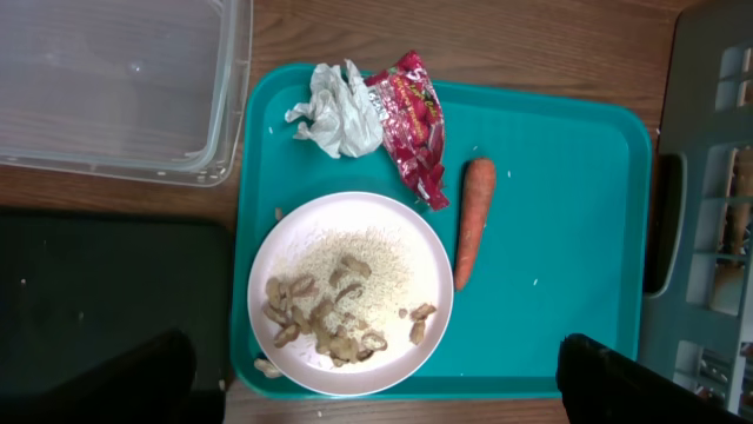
Are my fingertips within 74 cm of the teal tray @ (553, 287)? Return a boolean.
true
